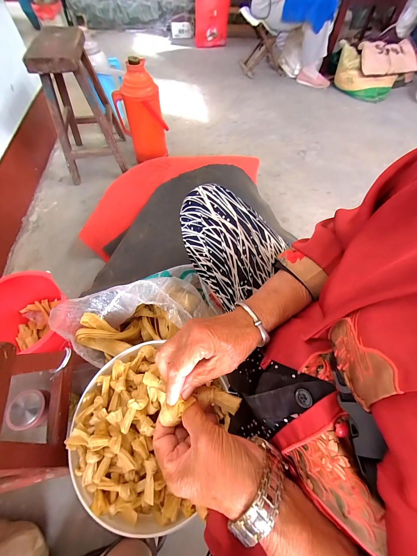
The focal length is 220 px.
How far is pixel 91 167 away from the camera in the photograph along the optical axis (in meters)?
1.20

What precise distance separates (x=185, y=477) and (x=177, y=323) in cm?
25.5

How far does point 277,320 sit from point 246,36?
2.83 meters

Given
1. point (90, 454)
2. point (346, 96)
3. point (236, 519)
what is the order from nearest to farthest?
point (236, 519) < point (90, 454) < point (346, 96)

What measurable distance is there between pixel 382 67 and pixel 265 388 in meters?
2.39

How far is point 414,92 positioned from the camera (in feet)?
5.61

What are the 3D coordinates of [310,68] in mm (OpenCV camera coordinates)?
(764, -1577, 1686)

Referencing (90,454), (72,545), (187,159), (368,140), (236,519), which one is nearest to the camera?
(236,519)

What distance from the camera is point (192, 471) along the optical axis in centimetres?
18.8

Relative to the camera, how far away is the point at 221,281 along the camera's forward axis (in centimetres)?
39.8

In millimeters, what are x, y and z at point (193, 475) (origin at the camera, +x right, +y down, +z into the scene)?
(-12, 165, 186)

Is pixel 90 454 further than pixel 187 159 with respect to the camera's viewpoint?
No

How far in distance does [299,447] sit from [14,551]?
57.8 centimetres

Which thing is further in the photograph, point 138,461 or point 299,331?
point 138,461

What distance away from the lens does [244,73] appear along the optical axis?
185.8 cm

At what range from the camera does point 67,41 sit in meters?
0.80

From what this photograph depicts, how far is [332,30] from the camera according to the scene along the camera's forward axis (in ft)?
5.26

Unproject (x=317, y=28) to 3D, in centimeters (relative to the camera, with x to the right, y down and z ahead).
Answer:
(74.0, -169.8, 152.3)

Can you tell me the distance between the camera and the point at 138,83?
33.61 inches

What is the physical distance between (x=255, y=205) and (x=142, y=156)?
0.69m

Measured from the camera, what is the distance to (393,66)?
1602mm

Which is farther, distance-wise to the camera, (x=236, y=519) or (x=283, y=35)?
(x=283, y=35)

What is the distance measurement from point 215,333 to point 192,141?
1.30 m
